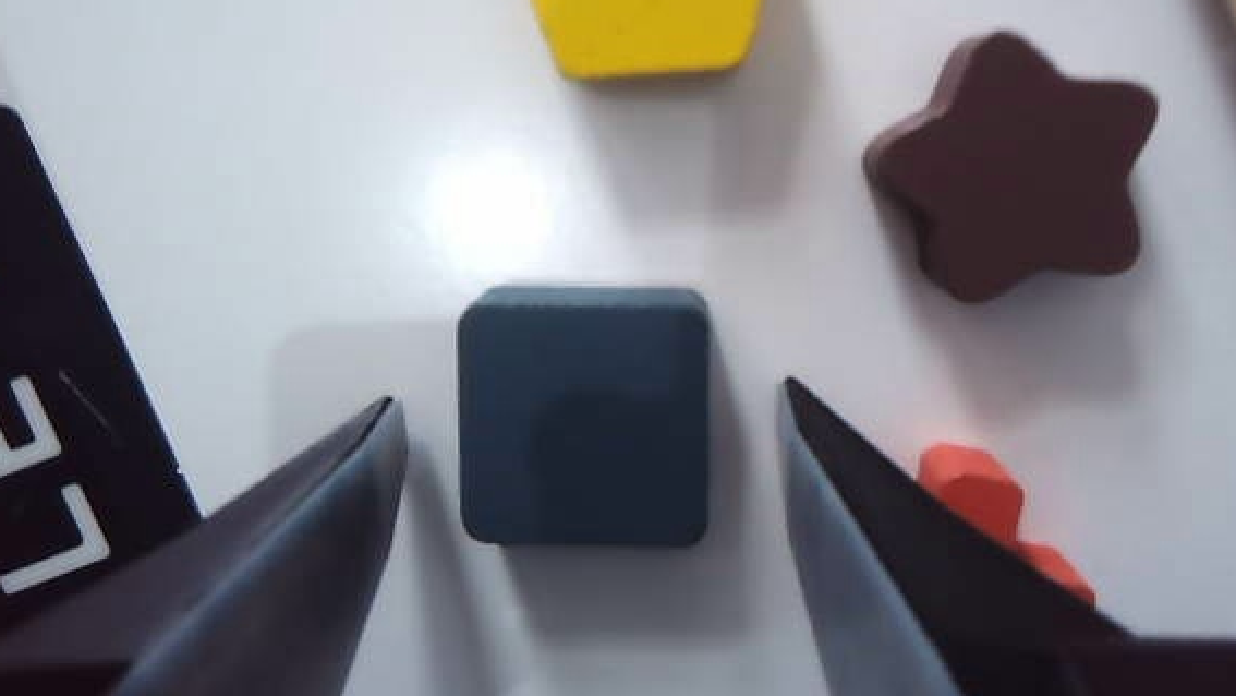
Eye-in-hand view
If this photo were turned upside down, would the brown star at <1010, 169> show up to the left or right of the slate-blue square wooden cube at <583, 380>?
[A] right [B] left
[B]
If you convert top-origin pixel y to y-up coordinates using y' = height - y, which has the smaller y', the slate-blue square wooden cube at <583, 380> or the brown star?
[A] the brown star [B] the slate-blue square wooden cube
[B]
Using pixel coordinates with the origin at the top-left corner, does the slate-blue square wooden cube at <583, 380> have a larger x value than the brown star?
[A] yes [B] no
[B]
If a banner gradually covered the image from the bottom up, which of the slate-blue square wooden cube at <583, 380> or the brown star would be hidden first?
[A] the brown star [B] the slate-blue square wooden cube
[B]
